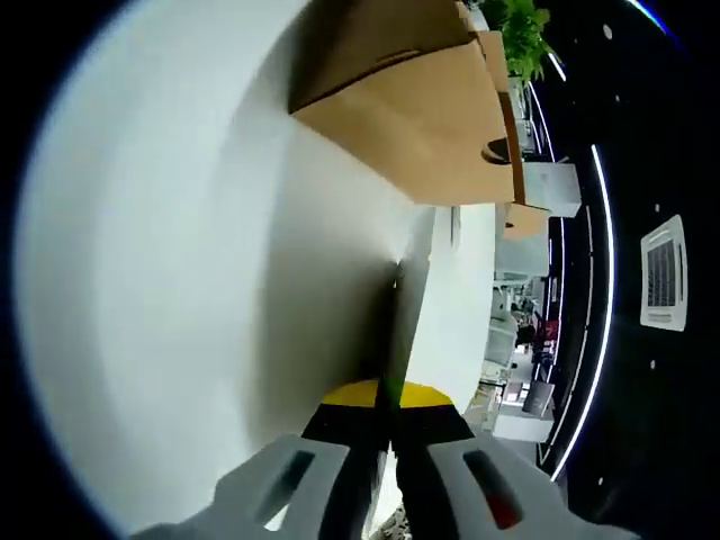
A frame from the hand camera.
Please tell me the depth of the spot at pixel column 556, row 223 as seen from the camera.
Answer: 3.96 m
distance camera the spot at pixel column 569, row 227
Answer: 3.78 m
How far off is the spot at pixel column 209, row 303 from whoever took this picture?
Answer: 0.08 m
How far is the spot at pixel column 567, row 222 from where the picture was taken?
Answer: 3.82 m
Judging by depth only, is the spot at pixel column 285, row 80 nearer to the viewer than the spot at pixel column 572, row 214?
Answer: yes
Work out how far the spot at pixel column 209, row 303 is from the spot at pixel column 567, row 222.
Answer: 5.73 m
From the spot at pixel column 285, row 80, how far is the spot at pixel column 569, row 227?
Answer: 5.65 m
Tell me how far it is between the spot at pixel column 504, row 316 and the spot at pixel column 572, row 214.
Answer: 3.42 m
